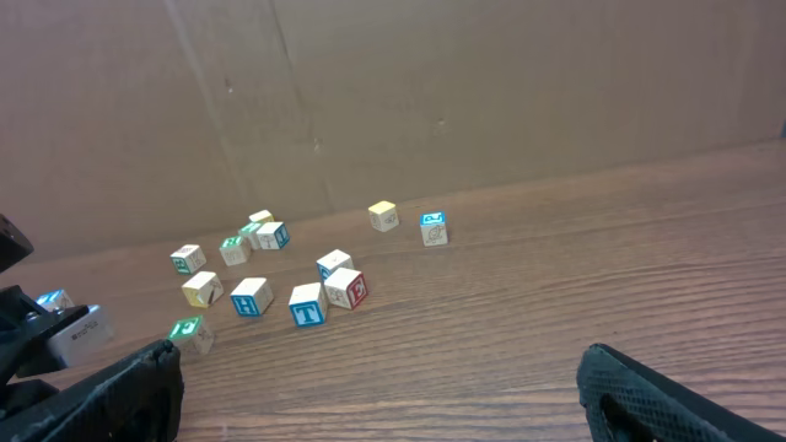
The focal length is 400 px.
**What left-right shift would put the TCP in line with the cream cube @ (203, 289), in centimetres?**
My estimate is 22.2 centimetres to the left.

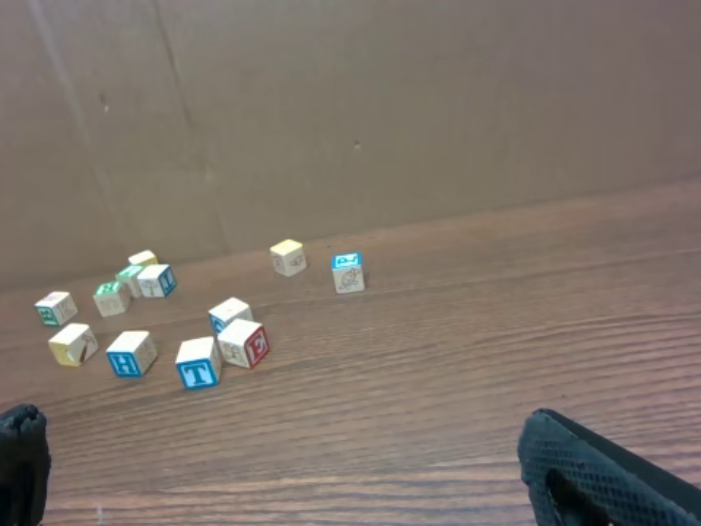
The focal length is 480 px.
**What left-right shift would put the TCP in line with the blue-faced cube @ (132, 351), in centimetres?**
My estimate is 14.9 centimetres to the left.

